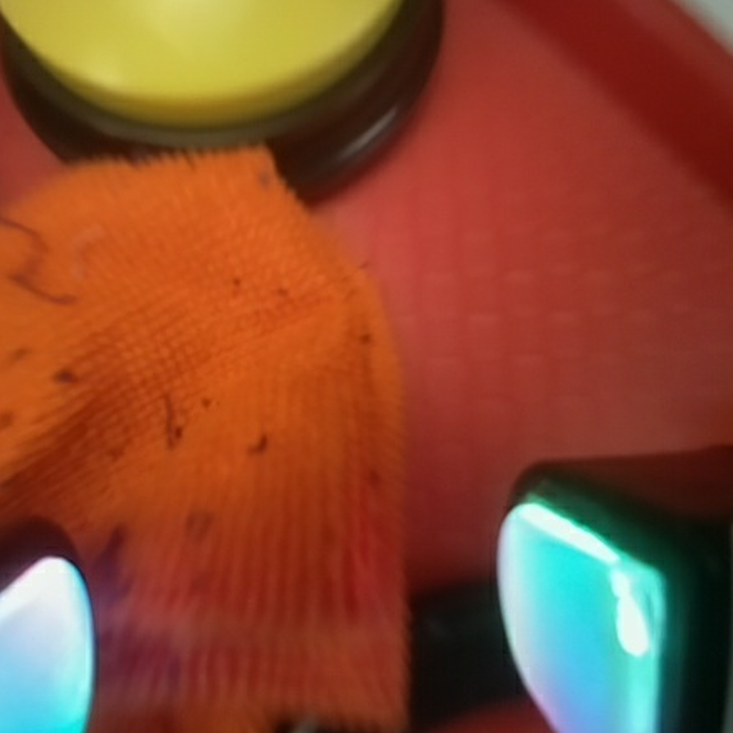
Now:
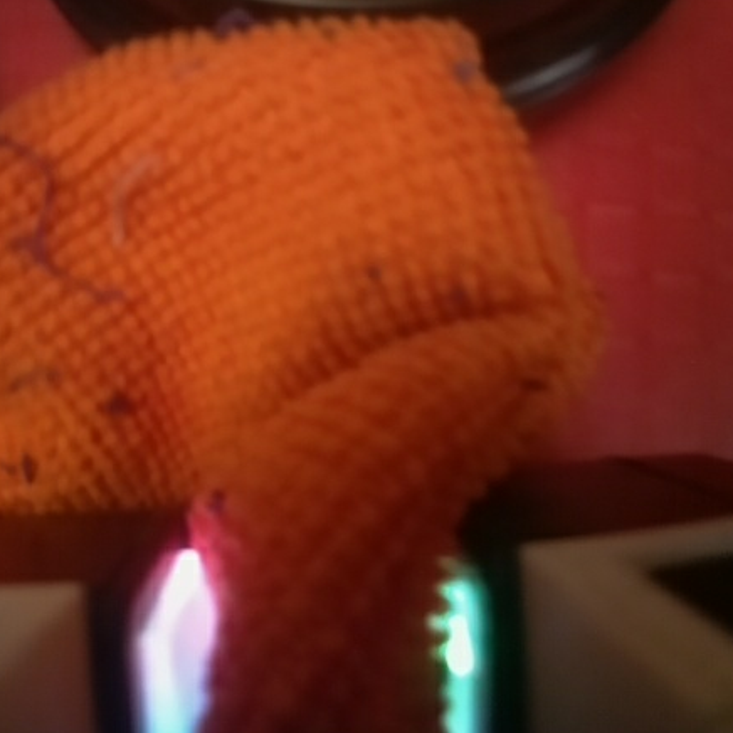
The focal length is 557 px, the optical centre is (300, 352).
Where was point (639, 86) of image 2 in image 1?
[409, 154]
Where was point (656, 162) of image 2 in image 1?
[422, 202]
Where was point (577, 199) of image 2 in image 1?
[370, 230]
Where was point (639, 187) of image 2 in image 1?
[411, 219]
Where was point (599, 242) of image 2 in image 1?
[386, 256]
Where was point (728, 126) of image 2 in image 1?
[472, 174]
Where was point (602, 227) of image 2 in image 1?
[388, 247]
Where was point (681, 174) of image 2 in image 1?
[439, 208]
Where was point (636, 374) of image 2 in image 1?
[416, 339]
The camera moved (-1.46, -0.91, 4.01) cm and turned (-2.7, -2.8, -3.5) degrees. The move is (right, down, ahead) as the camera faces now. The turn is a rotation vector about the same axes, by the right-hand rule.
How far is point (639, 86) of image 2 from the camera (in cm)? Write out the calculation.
In image 1: (409, 154)
Lens distortion: too large to triangulate
Depth: about 7.0 cm
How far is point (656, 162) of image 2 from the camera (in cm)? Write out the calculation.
In image 1: (422, 202)
Lens distortion: too large to triangulate
Depth: about 7.0 cm
